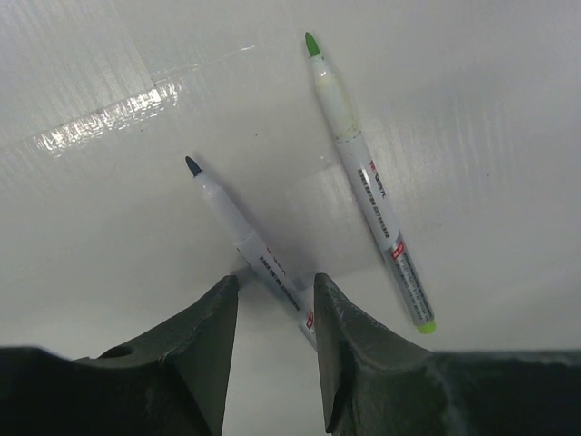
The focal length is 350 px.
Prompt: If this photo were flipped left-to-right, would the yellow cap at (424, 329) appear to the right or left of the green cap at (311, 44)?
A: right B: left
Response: B

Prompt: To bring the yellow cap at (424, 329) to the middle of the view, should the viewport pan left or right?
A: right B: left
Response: A

